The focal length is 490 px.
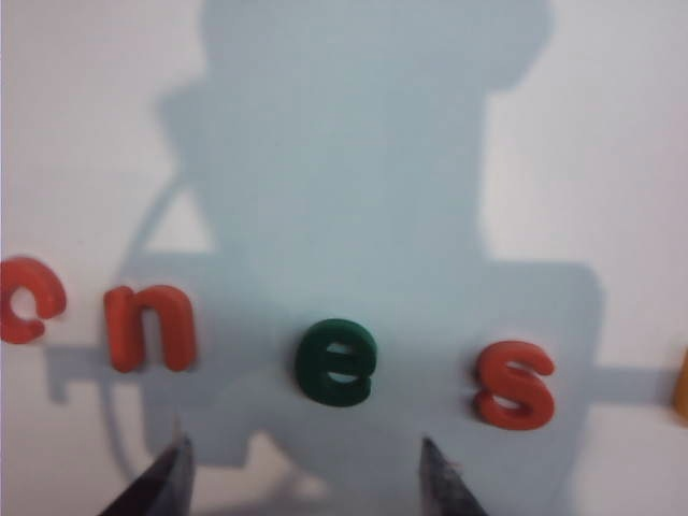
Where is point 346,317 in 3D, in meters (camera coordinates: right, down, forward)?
(-0.001, 0.017, 0.134)

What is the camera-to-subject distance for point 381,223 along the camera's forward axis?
0.128 metres

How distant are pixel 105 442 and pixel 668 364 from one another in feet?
0.528

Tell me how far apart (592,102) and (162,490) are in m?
0.125

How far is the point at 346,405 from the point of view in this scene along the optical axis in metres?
0.135

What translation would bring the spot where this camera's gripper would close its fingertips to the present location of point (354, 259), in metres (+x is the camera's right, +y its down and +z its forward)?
(0.010, -0.036, 0.035)

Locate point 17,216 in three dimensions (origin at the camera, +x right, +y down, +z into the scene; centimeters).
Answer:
(-9.1, -1.1, 13.5)

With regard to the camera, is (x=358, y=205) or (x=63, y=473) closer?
(x=358, y=205)

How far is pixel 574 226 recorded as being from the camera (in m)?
0.125

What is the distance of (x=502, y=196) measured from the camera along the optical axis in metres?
0.125

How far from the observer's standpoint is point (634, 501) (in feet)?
0.458

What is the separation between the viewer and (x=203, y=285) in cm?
13.5

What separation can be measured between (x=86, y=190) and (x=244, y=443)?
0.084 m

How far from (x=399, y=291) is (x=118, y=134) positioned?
84mm

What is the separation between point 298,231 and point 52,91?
2.87 inches

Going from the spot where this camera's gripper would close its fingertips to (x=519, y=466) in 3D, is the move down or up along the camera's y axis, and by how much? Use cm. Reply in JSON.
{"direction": "down", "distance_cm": 2.2}

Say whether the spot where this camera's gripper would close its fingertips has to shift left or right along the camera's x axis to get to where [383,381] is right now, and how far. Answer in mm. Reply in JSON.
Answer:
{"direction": "right", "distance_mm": 18}

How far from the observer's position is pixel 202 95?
0.409ft

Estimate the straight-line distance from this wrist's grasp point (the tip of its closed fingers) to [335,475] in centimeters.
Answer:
5.6

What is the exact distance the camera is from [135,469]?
0.487 feet

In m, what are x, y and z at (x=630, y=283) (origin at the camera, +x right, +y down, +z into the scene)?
(0.072, 0.007, 0.127)

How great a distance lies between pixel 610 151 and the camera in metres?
0.121

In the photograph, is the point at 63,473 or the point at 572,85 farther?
the point at 63,473

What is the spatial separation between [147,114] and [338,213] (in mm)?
55
